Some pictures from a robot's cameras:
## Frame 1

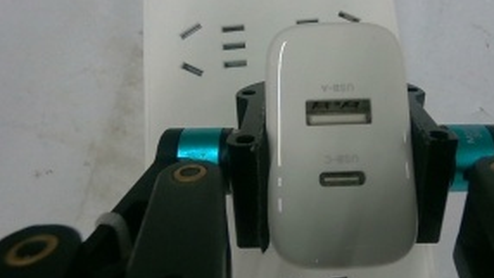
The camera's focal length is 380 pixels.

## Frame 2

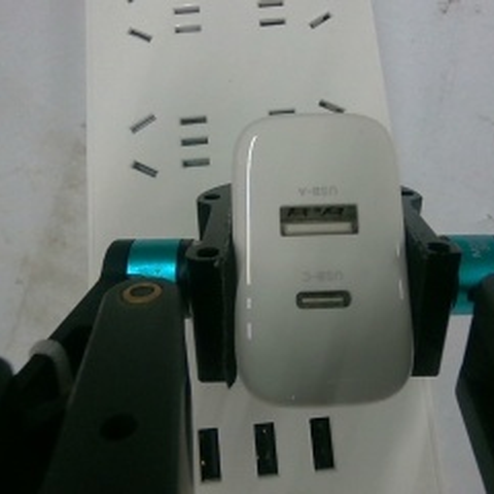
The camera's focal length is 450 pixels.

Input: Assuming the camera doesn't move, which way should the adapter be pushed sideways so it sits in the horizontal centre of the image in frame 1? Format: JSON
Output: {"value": "left"}
